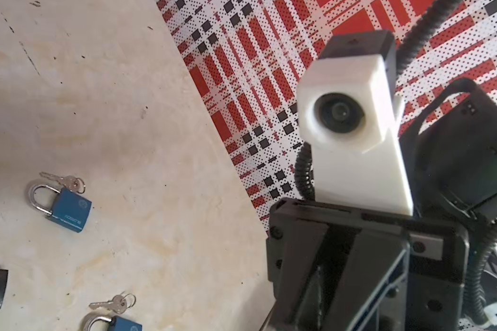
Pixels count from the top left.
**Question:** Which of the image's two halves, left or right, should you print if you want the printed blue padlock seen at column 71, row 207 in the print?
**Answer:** Left.

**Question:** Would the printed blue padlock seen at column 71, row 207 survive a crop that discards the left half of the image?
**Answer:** No.

